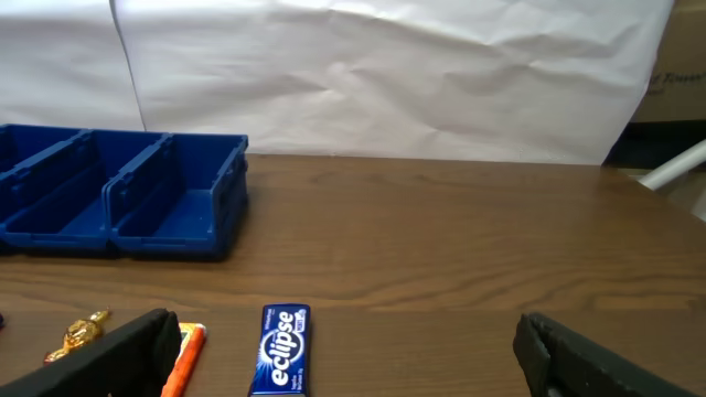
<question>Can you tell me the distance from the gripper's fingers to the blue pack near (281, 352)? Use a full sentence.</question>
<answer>The straight-line distance between the gripper tips and the blue pack near (281, 352) is 18.3cm.</answer>
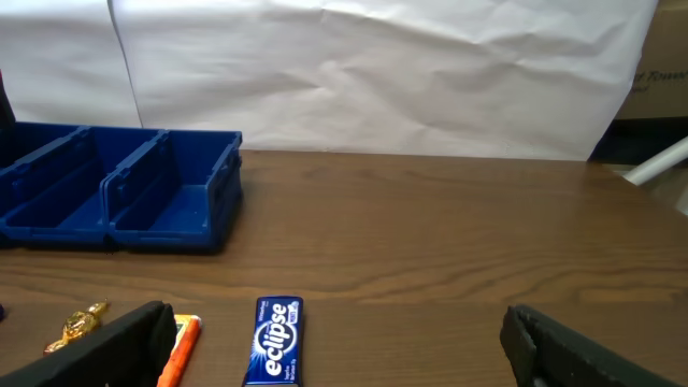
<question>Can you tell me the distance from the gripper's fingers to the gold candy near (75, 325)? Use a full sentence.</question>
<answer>The straight-line distance between the gripper tips and the gold candy near (75, 325) is 27.8cm.</answer>
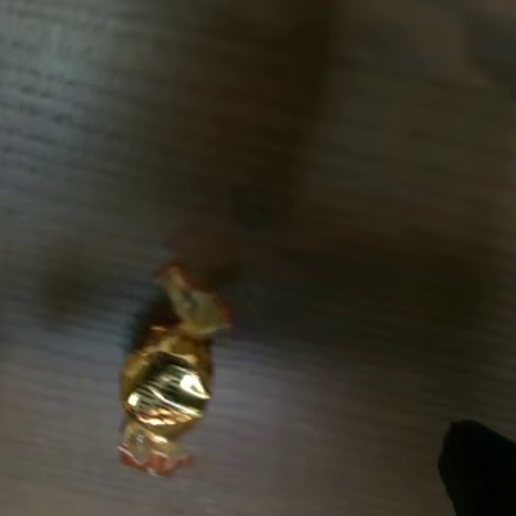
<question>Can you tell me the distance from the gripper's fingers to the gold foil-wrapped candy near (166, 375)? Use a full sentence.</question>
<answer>The straight-line distance between the gripper tips and the gold foil-wrapped candy near (166, 375) is 1.7cm.</answer>
